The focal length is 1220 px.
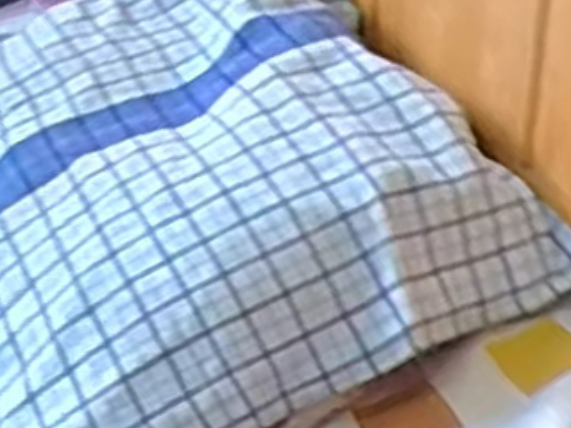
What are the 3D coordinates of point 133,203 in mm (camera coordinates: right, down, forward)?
(-92, -6, 746)

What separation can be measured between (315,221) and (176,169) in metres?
0.102

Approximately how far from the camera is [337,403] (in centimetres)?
70.4

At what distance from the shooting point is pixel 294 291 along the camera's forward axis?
69.9 cm

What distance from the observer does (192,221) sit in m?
0.721

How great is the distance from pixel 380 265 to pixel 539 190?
13.7 centimetres

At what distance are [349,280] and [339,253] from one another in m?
0.017

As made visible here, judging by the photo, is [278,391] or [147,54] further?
[147,54]

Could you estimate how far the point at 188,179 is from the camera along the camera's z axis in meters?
0.749

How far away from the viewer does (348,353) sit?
69.6 cm

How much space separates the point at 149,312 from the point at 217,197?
0.083 m

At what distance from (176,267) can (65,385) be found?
9.1 cm

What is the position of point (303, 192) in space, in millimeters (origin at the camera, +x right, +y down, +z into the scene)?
(11, -13, 726)

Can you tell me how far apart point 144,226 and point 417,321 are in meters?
0.171

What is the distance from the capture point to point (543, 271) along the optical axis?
0.760 m

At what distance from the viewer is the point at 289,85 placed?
0.796 m

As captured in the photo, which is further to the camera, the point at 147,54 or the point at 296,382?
the point at 147,54

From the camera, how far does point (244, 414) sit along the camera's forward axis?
2.218 ft

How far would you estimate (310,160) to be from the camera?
2.422 feet

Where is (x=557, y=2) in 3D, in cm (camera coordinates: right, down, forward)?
(16.0, -12.4, 71.3)
